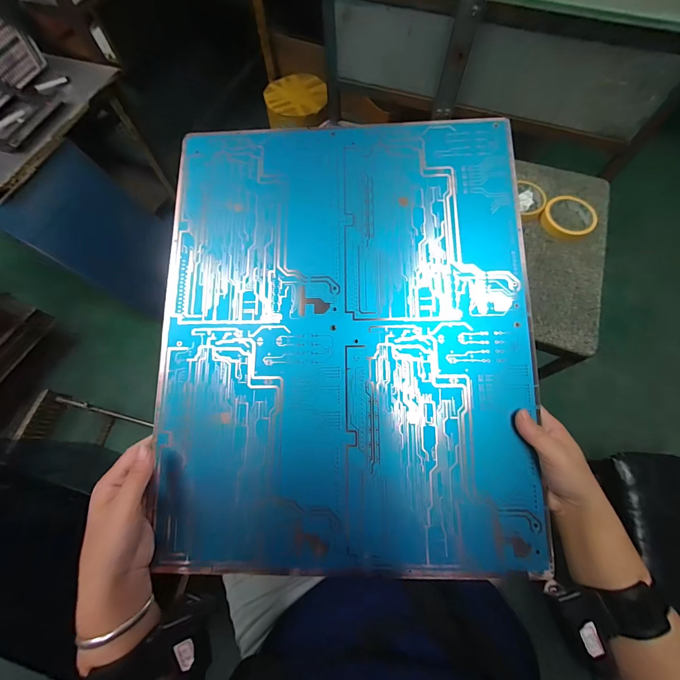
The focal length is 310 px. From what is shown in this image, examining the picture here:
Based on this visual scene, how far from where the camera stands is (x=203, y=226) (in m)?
0.39

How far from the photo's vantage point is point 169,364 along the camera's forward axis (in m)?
0.36

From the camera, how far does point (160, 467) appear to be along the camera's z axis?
1.099ft

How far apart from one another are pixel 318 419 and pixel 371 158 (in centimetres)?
31.8

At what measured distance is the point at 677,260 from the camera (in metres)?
1.30

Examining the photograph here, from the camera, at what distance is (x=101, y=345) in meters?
1.11

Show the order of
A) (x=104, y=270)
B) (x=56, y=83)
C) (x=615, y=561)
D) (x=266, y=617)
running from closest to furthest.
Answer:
(x=615, y=561) < (x=266, y=617) < (x=56, y=83) < (x=104, y=270)

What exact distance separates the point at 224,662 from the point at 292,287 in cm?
52.0

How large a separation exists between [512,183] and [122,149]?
4.918 ft

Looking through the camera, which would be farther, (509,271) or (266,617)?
(266,617)

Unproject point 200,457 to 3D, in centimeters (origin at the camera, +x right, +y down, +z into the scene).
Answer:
(-15.1, 12.7, 33.9)

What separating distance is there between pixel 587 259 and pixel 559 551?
49.5 cm

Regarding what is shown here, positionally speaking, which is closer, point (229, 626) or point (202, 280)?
point (202, 280)

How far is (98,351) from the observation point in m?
1.10

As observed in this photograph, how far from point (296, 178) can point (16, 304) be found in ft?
3.21

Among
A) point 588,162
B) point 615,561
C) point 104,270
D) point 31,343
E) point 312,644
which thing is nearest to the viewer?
point 615,561

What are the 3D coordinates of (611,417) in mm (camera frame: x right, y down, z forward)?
(814, 234, 943)

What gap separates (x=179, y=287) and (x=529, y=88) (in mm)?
686

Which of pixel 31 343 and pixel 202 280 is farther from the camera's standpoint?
pixel 31 343

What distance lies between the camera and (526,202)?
610mm

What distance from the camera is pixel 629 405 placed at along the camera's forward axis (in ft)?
3.04

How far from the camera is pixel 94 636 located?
26.0cm

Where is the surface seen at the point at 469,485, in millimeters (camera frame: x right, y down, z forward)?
(134, 150, 325)
